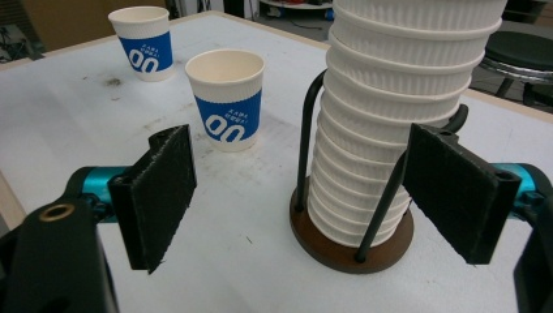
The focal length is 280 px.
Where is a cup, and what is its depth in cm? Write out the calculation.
Pixel: (138, 22)
Edge pixels: (123, 46), (170, 41)
Apparent span = √((170 − 123)² + (46 − 41)²) = 47 px
Actual span ≈ 6.4 cm
Depth = focal length × actual span / apparent span = 280 × 6.4 / 47 = 38.1 cm
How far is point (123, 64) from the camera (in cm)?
48.6
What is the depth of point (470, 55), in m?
0.12
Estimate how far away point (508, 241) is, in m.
0.24
